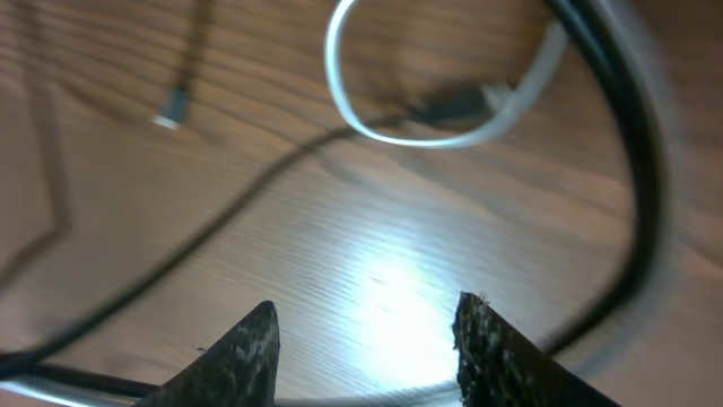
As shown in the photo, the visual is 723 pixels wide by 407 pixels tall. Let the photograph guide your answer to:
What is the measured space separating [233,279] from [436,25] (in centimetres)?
19.6

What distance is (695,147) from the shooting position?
5.81 inches

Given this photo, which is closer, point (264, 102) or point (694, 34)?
point (694, 34)

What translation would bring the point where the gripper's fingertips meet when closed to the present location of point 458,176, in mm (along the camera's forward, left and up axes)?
(87, -50, 47)

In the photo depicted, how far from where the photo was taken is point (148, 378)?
30.1cm

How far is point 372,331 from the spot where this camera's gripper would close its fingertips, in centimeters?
13.0

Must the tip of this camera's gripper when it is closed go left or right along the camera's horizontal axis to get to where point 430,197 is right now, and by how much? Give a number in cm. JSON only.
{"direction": "right", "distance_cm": 3.8}

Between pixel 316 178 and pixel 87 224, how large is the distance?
0.21 meters

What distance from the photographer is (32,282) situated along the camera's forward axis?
32.8 cm

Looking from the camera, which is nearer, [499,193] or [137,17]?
[499,193]

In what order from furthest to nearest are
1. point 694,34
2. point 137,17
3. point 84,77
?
point 84,77 → point 137,17 → point 694,34

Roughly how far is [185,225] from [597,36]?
0.25 m

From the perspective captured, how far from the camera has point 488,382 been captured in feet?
0.24

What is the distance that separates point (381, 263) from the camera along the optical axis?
0.21 metres

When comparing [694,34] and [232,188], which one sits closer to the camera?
[694,34]

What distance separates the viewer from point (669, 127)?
14.9cm

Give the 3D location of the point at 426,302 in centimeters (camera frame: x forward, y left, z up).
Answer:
(20.2, -3.8, -5.5)

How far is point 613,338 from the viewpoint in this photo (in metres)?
0.17

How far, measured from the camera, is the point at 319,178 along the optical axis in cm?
20.8

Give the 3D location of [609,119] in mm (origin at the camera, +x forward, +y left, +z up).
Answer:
(155, -107, 35)

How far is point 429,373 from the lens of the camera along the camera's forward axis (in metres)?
0.21

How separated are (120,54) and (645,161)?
0.30 m

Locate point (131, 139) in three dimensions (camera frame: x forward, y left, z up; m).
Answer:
(0.250, 0.156, 0.043)

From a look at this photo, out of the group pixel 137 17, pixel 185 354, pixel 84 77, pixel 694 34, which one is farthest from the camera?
pixel 185 354

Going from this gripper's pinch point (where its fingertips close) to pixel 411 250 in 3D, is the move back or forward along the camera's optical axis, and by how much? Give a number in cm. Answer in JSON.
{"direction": "forward", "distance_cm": 10.4}

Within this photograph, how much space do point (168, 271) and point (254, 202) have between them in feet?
0.32

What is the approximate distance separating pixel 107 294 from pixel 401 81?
28.6 centimetres
